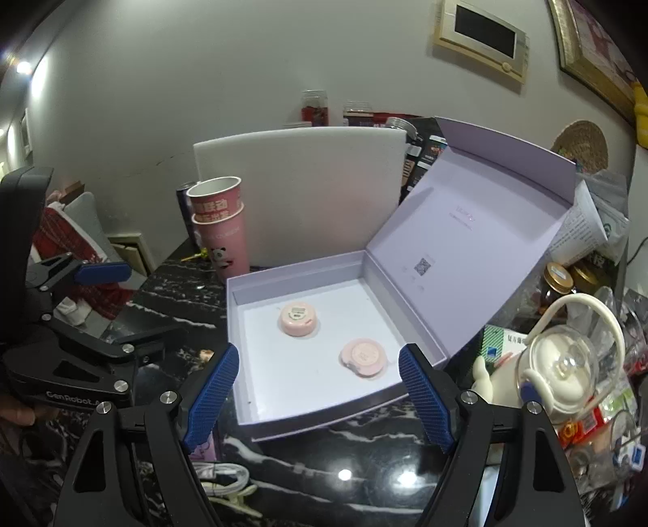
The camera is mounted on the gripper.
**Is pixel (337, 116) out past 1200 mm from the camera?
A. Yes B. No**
B

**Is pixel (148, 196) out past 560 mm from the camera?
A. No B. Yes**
B

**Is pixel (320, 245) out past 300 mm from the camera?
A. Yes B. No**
A

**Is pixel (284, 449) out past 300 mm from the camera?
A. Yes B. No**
B

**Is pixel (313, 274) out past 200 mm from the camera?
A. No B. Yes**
B

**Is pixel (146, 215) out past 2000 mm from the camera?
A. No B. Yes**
A

